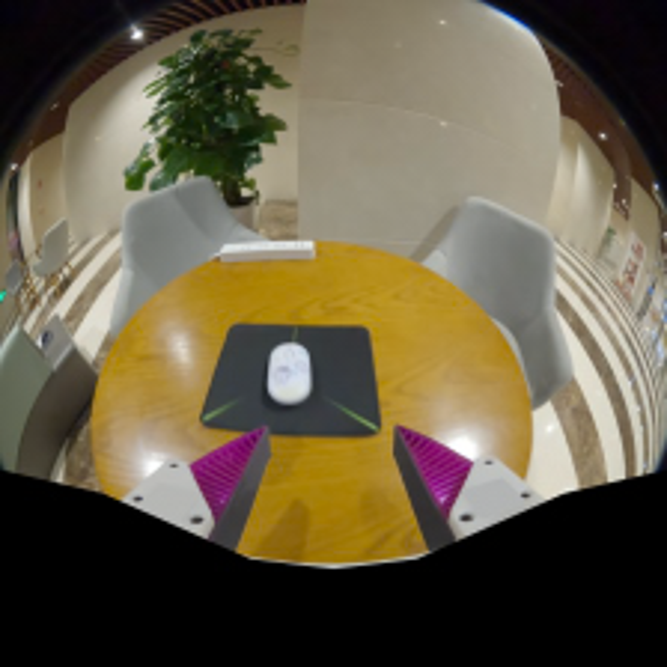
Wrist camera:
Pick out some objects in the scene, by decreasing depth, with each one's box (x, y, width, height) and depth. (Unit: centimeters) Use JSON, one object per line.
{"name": "gray chair", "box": [110, 176, 152, 160], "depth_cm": 94.3}
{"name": "gray chair", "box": [423, 197, 152, 211], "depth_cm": 93.8}
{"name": "white power strip", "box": [217, 241, 99, 21], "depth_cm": 59.6}
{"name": "black mouse pad", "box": [200, 325, 181, 110], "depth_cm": 35.3}
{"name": "white computer mouse", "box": [268, 342, 45, 63], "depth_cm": 34.4}

